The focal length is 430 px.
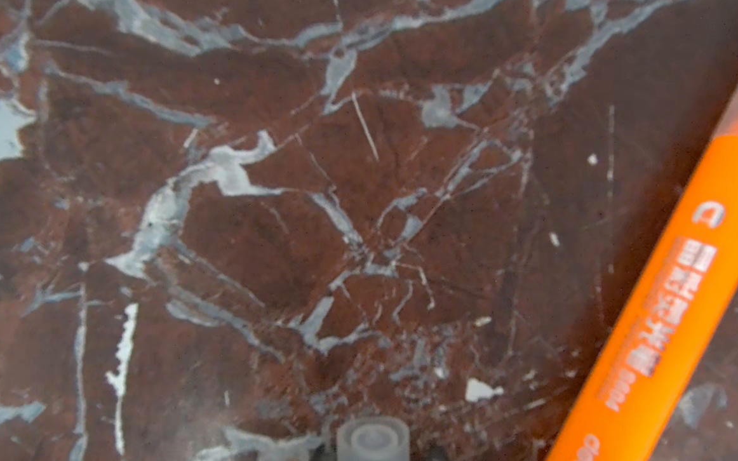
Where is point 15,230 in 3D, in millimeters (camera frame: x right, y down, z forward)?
(-76, 0, 93)

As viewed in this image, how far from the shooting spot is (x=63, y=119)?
0.300 ft

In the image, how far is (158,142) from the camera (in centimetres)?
9.2

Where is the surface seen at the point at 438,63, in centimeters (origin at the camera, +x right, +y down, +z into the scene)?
(1.5, -3.4, 9.3)

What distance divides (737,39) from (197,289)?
5.18 inches

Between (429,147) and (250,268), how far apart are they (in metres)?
0.05

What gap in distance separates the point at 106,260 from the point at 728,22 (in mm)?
146

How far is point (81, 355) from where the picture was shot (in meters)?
0.10

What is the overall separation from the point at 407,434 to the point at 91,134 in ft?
0.30

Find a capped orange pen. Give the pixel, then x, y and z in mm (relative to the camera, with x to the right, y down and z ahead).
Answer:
(672, 298), at (62, 13, 87)

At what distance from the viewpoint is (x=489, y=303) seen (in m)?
0.10

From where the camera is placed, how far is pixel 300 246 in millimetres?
95

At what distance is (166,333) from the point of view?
0.10 meters

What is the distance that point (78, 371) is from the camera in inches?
3.77

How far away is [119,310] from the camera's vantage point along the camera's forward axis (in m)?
0.10
